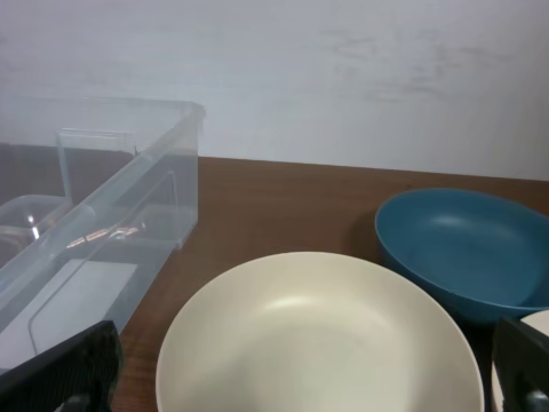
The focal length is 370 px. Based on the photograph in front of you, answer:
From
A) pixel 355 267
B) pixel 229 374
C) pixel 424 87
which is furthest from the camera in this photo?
pixel 424 87

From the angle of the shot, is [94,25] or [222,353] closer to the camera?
[222,353]

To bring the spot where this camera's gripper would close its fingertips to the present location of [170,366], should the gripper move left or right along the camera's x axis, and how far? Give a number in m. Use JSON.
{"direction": "left", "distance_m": 0.070}

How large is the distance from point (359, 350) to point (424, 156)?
404mm

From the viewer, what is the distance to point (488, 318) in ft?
0.927

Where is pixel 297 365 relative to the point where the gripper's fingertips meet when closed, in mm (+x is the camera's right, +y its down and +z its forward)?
(12, 86, 185)

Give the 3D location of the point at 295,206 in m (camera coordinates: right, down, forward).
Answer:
(0.029, 0.001, 0.497)

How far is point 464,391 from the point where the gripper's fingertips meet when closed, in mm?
182

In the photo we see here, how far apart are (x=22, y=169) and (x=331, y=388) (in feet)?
1.470

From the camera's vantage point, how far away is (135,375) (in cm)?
27.8

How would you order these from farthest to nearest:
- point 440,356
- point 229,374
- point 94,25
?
point 94,25, point 229,374, point 440,356

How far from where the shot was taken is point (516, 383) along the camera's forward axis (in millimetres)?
81

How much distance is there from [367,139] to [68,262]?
0.489m

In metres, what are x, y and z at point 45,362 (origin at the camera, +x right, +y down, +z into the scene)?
(-0.044, 0.030, 0.074)

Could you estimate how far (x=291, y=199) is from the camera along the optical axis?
51.3cm

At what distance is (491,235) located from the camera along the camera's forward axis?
0.417 metres

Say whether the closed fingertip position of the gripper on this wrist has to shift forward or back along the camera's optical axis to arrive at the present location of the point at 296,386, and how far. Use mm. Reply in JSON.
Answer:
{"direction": "forward", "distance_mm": 171}

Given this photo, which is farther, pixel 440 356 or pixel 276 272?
pixel 276 272

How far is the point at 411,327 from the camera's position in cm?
28.1

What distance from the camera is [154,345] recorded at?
0.301 metres

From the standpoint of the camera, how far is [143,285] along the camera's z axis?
34.3 centimetres

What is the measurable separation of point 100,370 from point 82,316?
0.619ft

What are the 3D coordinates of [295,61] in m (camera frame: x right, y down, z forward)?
(0.033, -0.218, 0.557)

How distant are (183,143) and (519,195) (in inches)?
19.37

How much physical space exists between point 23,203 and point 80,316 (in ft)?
1.017

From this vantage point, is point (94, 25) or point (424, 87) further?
point (94, 25)

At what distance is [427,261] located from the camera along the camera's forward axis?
1.285 ft
